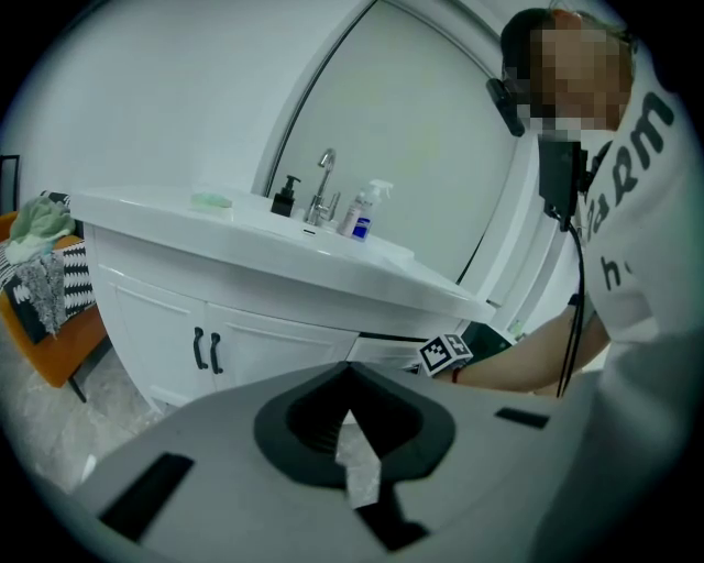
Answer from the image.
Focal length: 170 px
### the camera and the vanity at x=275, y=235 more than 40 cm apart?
no

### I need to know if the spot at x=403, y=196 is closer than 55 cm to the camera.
no

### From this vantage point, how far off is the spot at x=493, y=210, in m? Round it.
Roughly 1.08 m from the viewpoint.

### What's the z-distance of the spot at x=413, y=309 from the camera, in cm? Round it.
It's about 33 cm away.

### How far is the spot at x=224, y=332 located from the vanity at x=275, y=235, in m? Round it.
Around 0.22 m, point to point.

